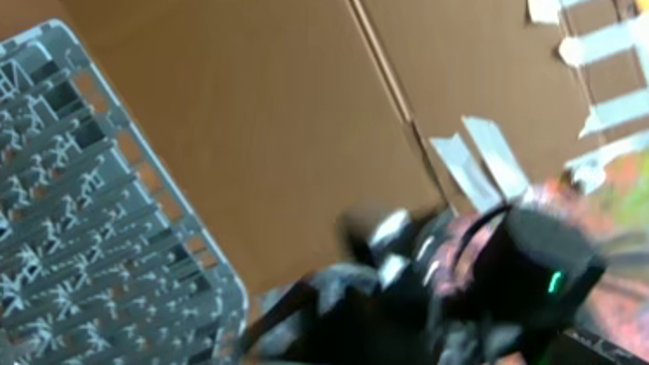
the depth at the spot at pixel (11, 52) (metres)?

I'd estimate 0.599 metres.

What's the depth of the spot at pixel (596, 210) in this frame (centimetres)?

Estimated at 115.2 centimetres.

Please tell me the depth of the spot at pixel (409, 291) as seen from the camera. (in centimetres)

The depth is 34.7 centimetres.

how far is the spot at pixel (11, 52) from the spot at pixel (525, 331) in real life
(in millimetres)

Estimated: 582 millimetres.

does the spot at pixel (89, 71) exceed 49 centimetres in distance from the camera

Yes.

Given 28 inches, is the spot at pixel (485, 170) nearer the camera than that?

No.

